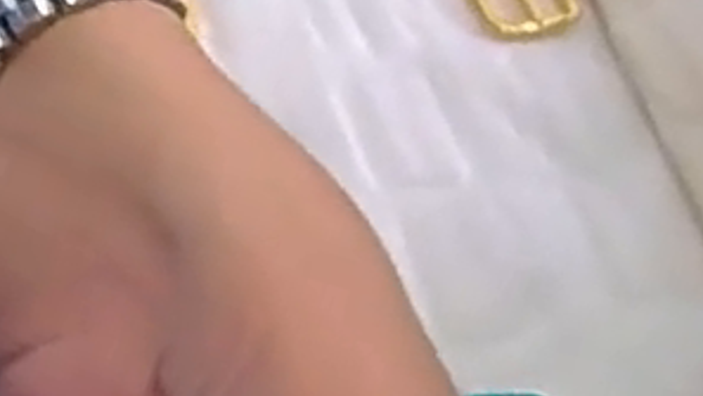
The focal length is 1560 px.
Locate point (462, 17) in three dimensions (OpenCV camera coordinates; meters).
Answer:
(0.032, -0.052, 0.451)

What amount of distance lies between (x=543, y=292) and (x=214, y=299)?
0.559 ft

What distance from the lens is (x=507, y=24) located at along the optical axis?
45.1 cm

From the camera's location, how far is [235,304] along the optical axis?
239 mm

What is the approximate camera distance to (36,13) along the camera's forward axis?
0.246 metres

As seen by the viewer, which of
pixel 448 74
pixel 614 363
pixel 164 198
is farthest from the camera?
pixel 448 74

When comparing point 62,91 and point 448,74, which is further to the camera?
point 448,74

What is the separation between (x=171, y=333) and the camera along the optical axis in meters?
0.239

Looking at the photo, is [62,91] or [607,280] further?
[607,280]

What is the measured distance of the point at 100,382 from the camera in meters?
0.245

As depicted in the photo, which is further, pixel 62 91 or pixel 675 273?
pixel 675 273

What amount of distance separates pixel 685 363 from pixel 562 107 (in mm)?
84

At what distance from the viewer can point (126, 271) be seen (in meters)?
0.240

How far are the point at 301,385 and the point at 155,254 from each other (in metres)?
0.030

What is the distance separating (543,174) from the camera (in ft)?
1.382

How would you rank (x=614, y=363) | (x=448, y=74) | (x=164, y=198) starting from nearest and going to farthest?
1. (x=164, y=198)
2. (x=614, y=363)
3. (x=448, y=74)

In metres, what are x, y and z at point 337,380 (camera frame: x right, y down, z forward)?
(-0.002, 0.028, 0.239)

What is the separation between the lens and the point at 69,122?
241 mm

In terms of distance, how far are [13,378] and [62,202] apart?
0.031 metres

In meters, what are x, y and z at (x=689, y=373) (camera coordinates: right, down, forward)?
(0.082, 0.042, 0.386)

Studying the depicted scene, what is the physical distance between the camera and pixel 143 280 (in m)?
0.240

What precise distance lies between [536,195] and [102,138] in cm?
19.6

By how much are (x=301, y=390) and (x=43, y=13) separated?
0.072 meters
